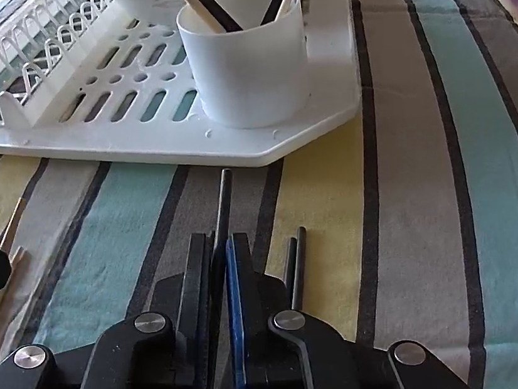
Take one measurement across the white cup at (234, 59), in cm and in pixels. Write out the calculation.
Real size ≈ 6.1 cm
Endpoints: (192, 70), (305, 41)
Apparent size = √((305 - 192)² + (70 - 41)²) = 117 px
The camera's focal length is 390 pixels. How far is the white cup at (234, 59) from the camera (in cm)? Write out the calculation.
Distance = focal length × real size / apparent size = 390 × 6.1 / 117 = 20.3 cm
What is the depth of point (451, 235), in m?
0.156
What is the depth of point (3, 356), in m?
0.154
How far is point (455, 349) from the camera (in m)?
0.121
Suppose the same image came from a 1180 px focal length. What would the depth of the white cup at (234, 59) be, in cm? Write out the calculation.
Distance = focal length × real size / apparent size = 1180 × 6.1 / 117 = 61.5 cm
